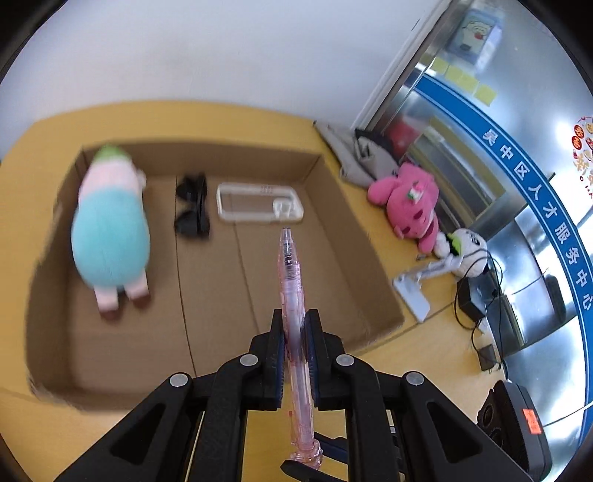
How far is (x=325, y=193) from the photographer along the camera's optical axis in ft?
1.316

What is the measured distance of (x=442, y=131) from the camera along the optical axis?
2.001 feet

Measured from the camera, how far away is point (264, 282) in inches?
11.98

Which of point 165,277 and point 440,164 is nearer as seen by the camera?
point 165,277

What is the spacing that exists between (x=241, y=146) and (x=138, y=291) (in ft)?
0.882

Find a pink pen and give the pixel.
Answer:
(291, 281)

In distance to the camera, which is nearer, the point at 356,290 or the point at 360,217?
the point at 356,290

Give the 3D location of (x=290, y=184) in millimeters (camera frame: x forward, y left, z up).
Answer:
(446, 4, 145)

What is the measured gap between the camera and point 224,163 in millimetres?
357

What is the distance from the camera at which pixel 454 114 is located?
53.8 centimetres

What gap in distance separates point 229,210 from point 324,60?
654 mm

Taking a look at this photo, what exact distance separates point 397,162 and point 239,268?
2.450 feet

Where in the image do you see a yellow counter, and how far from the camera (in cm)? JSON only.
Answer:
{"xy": [426, 356], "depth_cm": 34.3}

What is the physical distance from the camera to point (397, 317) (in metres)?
0.275

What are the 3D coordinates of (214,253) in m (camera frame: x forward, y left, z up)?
(0.298, 0.106, 0.003)

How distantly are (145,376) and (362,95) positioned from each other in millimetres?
1027

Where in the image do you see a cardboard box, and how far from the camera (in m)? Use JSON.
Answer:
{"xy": [348, 230], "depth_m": 0.354}

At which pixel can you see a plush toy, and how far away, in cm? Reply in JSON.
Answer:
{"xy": [109, 230], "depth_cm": 15.5}

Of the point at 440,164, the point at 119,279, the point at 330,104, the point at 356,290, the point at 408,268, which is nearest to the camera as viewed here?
the point at 119,279

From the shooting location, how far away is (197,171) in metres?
0.348

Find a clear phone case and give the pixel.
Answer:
(259,204)

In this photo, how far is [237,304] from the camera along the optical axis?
273 millimetres
